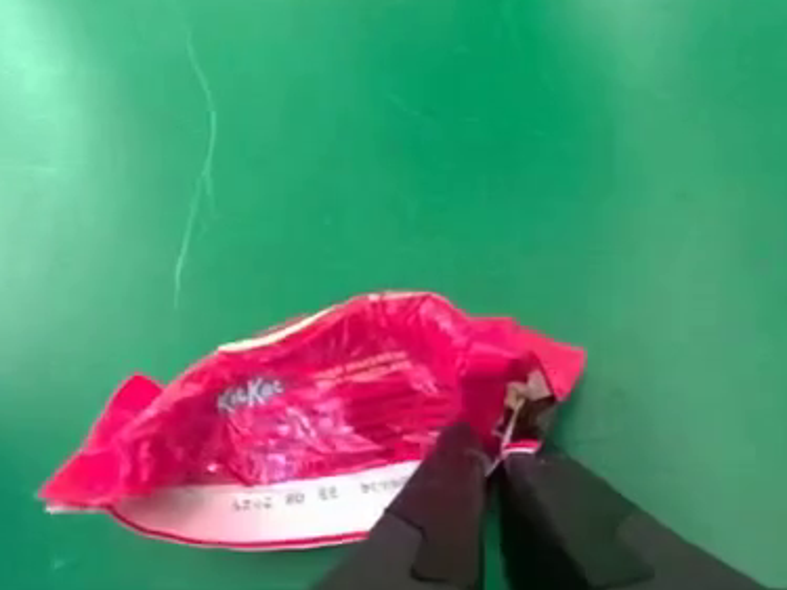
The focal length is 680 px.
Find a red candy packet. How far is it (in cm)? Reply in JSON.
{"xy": [259, 456], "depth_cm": 12.1}
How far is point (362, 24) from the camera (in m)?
0.161
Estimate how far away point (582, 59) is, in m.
0.146
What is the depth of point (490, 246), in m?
0.135
